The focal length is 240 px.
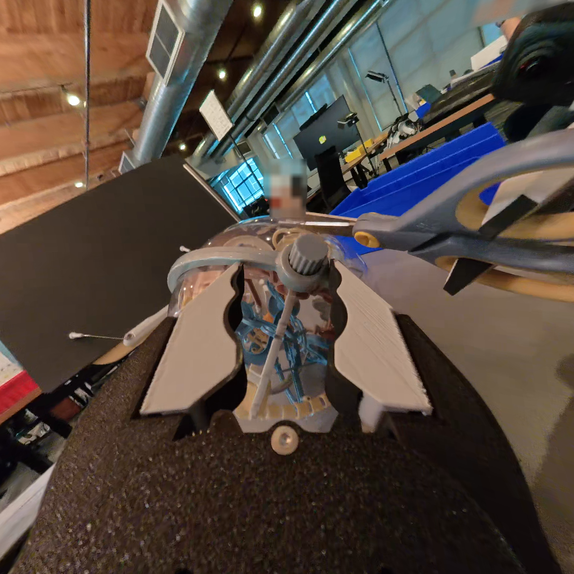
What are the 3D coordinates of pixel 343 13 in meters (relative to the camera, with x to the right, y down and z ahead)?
(0.957, -4.597, 4.045)

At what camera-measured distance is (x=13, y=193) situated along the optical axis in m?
3.885

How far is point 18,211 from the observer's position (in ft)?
15.437

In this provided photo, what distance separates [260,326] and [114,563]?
117 millimetres

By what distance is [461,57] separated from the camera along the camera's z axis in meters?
4.784

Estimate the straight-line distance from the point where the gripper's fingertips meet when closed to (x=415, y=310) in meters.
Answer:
0.219

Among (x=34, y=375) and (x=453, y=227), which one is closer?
(x=453, y=227)

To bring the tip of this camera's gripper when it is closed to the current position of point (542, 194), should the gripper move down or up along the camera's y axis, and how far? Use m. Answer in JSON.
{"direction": "up", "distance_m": 0.017}

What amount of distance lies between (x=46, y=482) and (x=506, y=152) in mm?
765

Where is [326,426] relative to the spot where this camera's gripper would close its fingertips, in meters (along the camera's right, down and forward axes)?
(0.038, 0.149, 0.080)

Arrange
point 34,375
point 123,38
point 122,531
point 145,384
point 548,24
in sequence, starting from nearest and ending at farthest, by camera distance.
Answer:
point 122,531, point 145,384, point 548,24, point 34,375, point 123,38

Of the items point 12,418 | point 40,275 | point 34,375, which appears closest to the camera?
point 34,375

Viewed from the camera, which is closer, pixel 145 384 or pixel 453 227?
pixel 145 384

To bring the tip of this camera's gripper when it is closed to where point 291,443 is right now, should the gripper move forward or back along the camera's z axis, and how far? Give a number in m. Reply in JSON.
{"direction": "back", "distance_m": 0.100}

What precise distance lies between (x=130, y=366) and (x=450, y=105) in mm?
1769

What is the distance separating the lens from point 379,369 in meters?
0.072

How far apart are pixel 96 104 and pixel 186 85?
59.11 inches

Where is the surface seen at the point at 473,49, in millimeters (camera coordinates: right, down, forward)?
(3610, -4594, 4663)

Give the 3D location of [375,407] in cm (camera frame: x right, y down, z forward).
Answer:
(2.3, 3.2, 6.3)

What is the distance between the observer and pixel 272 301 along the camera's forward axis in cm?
15.4

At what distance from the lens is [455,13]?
4.527 meters

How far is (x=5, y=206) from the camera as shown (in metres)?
3.968

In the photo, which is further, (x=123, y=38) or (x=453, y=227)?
(x=123, y=38)

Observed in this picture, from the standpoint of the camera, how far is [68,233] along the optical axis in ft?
1.490

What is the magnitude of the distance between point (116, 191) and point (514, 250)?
0.632 meters

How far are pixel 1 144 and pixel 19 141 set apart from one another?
176 mm

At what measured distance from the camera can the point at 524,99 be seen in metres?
0.162
